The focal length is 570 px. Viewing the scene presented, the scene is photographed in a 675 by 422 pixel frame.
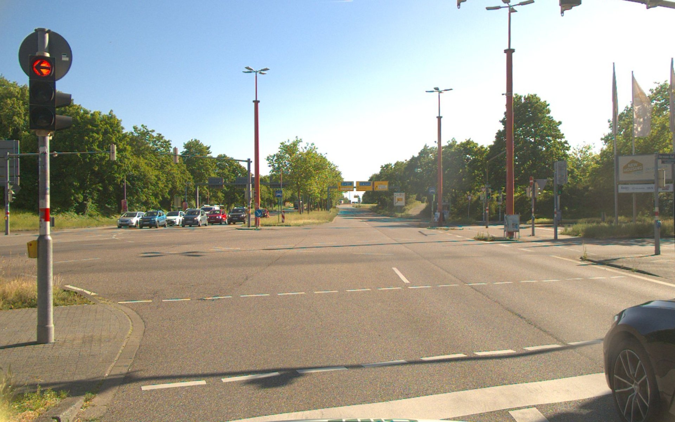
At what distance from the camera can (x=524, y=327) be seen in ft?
25.1

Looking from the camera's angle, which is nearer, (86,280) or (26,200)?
(86,280)

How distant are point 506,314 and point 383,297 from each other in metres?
2.32

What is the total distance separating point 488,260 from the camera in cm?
1761

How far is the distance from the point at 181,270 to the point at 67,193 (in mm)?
55381

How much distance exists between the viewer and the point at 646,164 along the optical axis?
34.5 metres

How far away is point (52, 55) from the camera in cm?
671

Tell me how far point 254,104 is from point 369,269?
35.4 meters

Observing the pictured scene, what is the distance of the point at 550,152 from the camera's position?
62.1 meters

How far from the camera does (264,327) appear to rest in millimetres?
7742

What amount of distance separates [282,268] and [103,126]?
58.0m

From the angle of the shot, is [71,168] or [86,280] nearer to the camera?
[86,280]

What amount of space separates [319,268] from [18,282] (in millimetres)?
7237

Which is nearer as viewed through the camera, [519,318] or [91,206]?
[519,318]

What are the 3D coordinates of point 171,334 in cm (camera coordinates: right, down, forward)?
(-216, 153, 717)

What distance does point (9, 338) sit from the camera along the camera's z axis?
685 centimetres

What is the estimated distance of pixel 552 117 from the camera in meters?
68.9

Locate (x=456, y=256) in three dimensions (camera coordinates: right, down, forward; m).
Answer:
(3.80, 1.54, 18.96)

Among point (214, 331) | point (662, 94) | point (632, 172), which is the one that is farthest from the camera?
point (662, 94)

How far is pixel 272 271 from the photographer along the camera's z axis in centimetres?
1411

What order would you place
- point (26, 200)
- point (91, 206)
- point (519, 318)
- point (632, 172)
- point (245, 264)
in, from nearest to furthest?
point (519, 318), point (245, 264), point (632, 172), point (26, 200), point (91, 206)

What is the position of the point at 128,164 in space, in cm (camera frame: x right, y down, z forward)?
(-2597, -494, 6867)

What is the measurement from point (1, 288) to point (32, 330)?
8.66 feet
